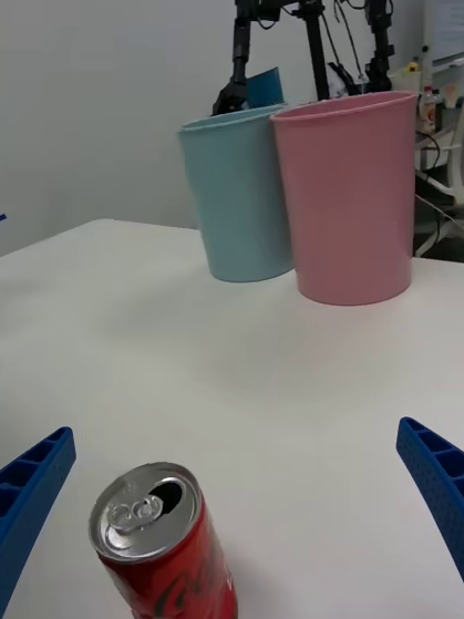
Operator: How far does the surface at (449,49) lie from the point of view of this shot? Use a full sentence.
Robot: Looking through the camera, the surface at (449,49) is about 321.5 centimeters away.
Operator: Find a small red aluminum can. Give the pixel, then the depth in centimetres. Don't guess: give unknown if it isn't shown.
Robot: (169,577), 18.4 centimeters
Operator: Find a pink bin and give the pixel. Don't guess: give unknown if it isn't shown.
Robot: (346,197)
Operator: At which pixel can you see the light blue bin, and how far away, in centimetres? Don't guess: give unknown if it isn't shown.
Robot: (236,195), 58.3 centimeters
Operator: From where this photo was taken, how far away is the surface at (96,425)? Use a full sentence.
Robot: The depth at the surface at (96,425) is 41.6 centimeters.
